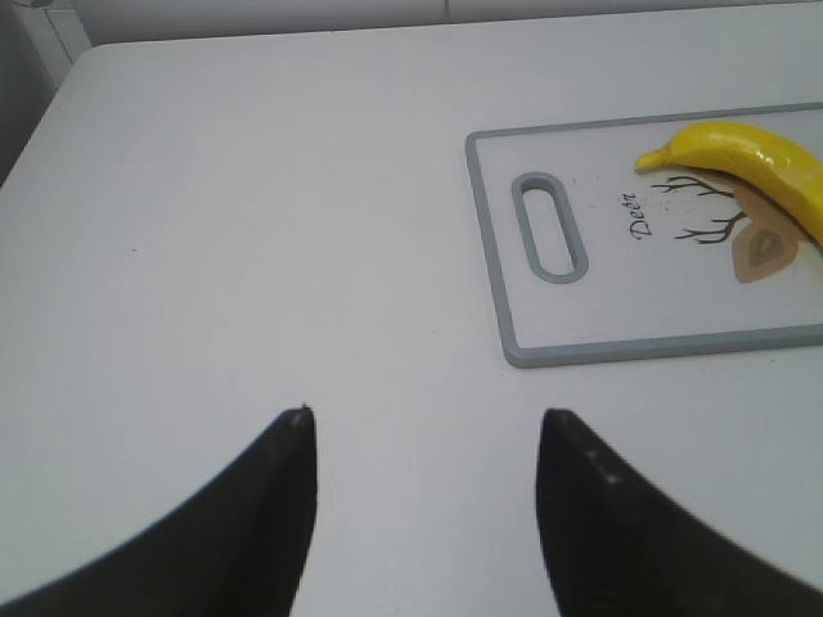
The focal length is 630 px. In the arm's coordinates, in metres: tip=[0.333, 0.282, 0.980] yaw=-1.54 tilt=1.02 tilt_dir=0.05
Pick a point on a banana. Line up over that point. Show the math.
Banana: at (743, 151)
Spot straight below the gripper: below the image
Error right in the image ≈ 0.222 m
Error up in the image ≈ 0.309 m
Image right, in the arm's axes = (cos(yaw), sin(yaw)) = (cos(-1.54), sin(-1.54)) = (0.031, -1.000)
Image up, in the arm's axes = (-sin(yaw), cos(yaw)) = (1.000, 0.031)
Move = error right * image right + error up * image up = 0.222 * (0.031, -1.000) + 0.309 * (1.000, 0.031) = (0.316, -0.212) m
Goal = tip + move = (0.333, 0.282) + (0.316, -0.212) = (0.649, 0.070) m
Distance to move = sqrt(0.316^2 + (-0.212)^2) = 0.381 m
Lined up before moving (within 0.02 m)? 0.381 >= 0.02, so no
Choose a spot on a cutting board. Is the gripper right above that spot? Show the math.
Cutting board: at (615, 264)
Spot straight below the gripper: below the image
Error right in the image ≈ 0.124 m
Error up in the image ≈ 0.229 m
Image right, in the arm's axes = (cos(yaw), sin(yaw)) = (cos(-1.54), sin(-1.54)) = (0.031, -1.000)
Image up, in the arm's axes = (-sin(yaw), cos(yaw)) = (1.000, 0.031)
Move = error right * image right + error up * image up = 0.124 * (0.031, -1.000) + 0.229 * (1.000, 0.031) = (0.233, -0.117) m
Goal = tip + move = (0.333, 0.282) + (0.233, -0.117) = (0.566, 0.165) m
Distance to move = sqrt(0.233^2 + (-0.117)^2) = 0.261 m
Lined up (within 0.02 m)? 0.261 >= 0.02, so no
